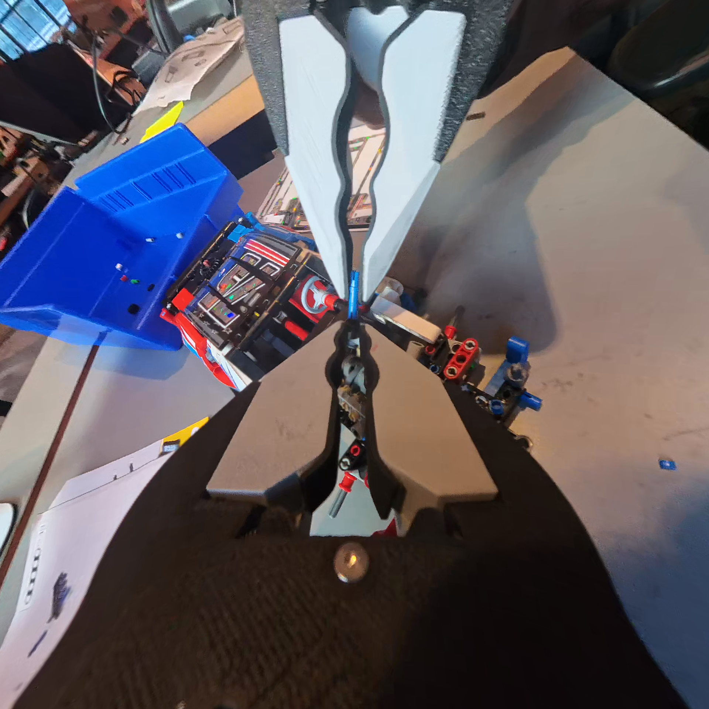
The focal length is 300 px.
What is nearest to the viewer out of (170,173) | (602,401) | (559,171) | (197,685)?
(197,685)

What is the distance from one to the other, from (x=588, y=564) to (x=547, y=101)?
12.51 inches

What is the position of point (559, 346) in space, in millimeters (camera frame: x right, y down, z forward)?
(107, -4, 155)

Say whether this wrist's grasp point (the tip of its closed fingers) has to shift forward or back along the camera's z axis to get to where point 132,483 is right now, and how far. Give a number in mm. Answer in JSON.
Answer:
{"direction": "forward", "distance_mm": 94}

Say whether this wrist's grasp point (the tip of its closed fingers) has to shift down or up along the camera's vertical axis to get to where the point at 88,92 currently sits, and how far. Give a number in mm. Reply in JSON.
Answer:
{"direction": "up", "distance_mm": 514}

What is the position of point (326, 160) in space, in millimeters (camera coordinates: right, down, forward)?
(-11, -78, 119)

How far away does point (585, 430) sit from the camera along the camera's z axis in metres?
0.135

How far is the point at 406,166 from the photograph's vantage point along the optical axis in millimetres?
114

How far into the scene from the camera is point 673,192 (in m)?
0.163

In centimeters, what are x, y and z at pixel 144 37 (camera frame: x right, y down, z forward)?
(-184.1, -277.5, 260.4)

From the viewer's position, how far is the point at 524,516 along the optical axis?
2.37 inches

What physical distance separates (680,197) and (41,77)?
995 mm

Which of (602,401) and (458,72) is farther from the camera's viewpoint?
(602,401)

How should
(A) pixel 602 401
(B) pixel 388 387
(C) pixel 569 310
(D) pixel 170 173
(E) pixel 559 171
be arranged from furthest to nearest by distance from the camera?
1. (D) pixel 170 173
2. (E) pixel 559 171
3. (C) pixel 569 310
4. (A) pixel 602 401
5. (B) pixel 388 387

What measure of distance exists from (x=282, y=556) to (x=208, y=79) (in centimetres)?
57.4

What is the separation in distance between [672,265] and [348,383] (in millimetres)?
173

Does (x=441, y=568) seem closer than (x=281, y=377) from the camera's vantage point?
Yes

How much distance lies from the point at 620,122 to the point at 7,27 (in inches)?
291.76

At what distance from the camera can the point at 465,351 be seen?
14.7cm

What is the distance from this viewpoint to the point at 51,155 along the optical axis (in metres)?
1.651

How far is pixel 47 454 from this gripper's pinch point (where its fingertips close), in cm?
39.8

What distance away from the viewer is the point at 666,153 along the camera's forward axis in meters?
0.175

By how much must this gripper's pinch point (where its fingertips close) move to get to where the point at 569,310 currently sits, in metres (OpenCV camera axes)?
(0.116, -0.009, 0.008)

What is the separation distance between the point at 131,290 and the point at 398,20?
17.62 inches

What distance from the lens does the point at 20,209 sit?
55.36 inches

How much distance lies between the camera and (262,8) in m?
0.105

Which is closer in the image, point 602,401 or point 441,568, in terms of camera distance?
point 441,568
